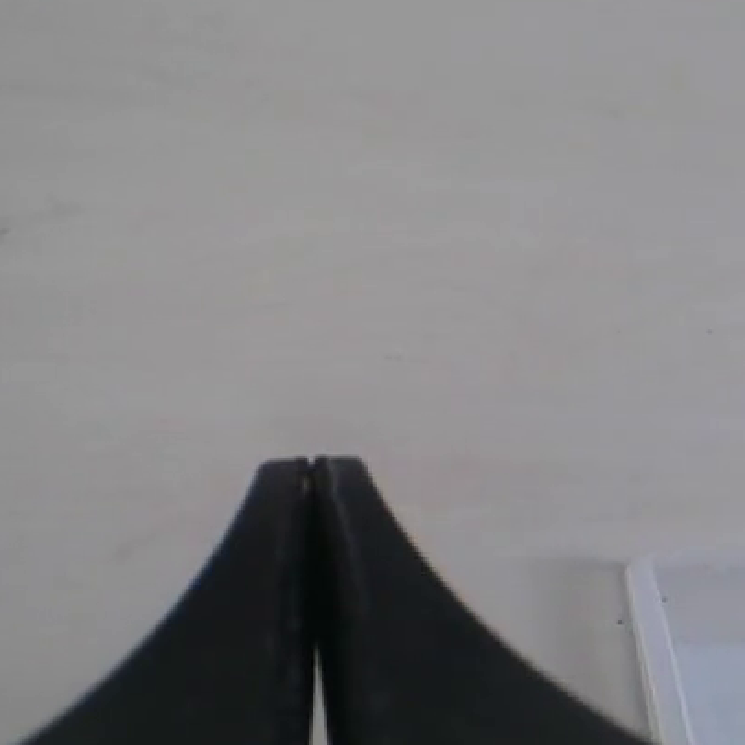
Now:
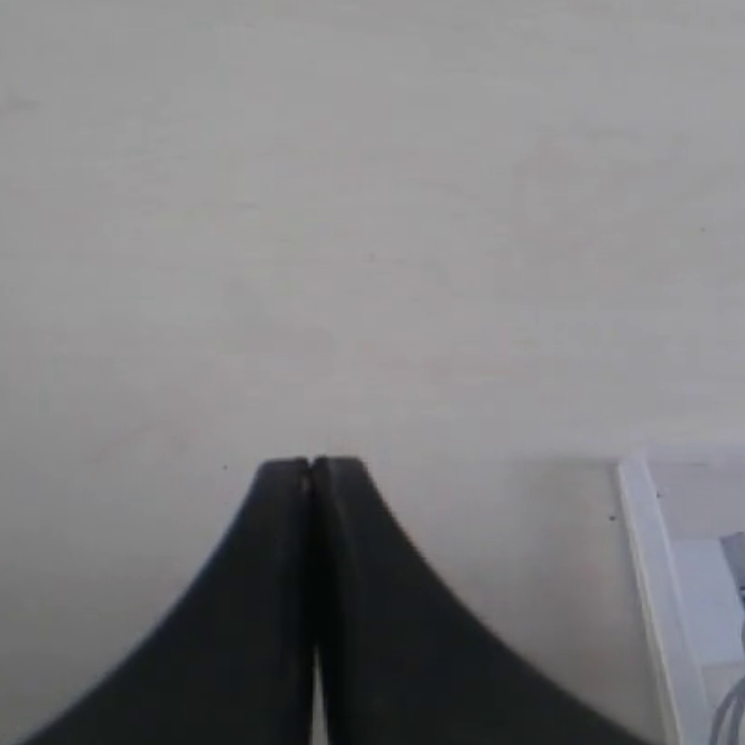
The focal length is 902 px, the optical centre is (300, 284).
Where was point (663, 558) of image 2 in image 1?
[668, 663]
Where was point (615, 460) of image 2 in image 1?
[623, 564]
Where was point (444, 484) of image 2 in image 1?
[455, 585]
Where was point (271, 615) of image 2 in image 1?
on the gripper
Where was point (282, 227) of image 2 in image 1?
[302, 328]
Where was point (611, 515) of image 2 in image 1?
[618, 619]
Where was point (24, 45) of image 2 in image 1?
[65, 154]
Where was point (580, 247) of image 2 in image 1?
[588, 350]
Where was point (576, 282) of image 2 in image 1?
[584, 384]
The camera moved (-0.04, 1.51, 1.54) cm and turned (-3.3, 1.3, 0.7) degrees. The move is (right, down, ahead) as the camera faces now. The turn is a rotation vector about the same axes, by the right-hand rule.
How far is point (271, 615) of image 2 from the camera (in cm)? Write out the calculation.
Same point in image 1: it moves with the camera, so can't triangulate
Estimated depth: about 7.9 cm
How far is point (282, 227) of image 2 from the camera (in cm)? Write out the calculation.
Same point in image 1: (302, 328)
Lens distortion: small
Without the rotation = (302, 328) rotated by (3.3, -1.3, -0.7) degrees = (282, 276)
Disparity in y = 276 - 227 = 49 px
Pixels from centre = 276 - 284 = -8 px
Depth = (focal length * move down - pixels from centre * move ahead) / disparity = (902 * 1.51 - (-8) * 1.54) / 49 = (1362.02 - (-12.32)) / 49 = 1374.34 / 49 = 28.0 cm
